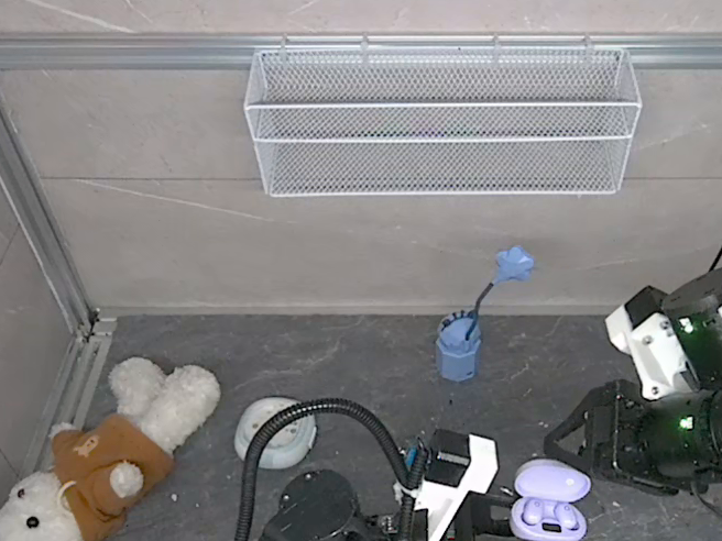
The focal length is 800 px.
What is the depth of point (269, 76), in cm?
93.7
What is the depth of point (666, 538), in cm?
99.0
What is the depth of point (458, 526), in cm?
61.7
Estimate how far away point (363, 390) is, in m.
1.136
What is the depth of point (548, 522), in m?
0.621
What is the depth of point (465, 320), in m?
1.089
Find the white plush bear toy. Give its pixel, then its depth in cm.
(161, 408), 98.6 cm
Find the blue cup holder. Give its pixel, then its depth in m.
(460, 333), 1.088 m
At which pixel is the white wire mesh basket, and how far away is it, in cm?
(418, 132), 89.8 cm
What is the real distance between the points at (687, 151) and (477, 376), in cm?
41.2
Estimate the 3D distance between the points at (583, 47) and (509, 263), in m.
0.257
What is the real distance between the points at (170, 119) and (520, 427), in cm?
60.7
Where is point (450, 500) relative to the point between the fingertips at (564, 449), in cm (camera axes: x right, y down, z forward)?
-9.3, 3.3, -5.9
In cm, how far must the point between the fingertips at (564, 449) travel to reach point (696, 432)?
14.5
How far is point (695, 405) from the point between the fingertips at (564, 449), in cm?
14.6
